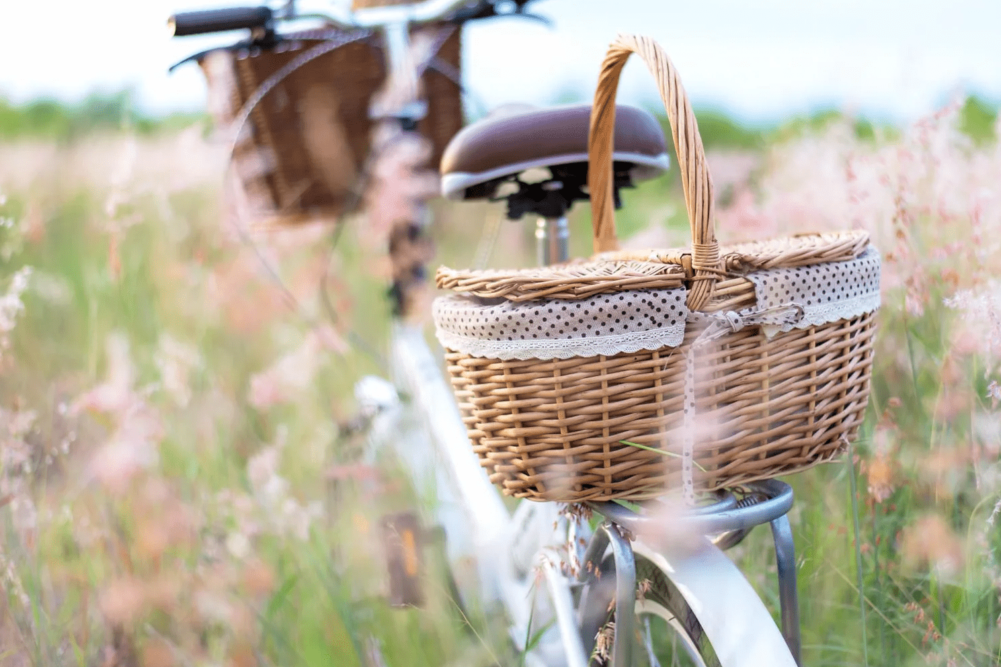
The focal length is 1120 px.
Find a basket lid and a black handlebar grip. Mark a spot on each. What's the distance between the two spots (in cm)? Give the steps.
Basket lid: pixel (649, 270), depth ≈ 90.3 cm
Black handlebar grip: pixel (219, 19), depth ≈ 133.2 cm
Difference across the image ≈ 56.7 cm
Depth difference = 133.2 − 90.3 = 42.9 cm
Distance = √(difference across the image² + depth difference²) = √(56.7² + 42.9²) = 71.1 cm
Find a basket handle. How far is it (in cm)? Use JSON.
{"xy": [685, 150], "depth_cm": 88.4}
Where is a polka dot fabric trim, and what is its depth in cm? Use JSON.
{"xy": [650, 314], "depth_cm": 87.6}
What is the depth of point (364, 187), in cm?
165.8
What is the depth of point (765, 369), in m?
0.906
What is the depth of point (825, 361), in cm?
92.6
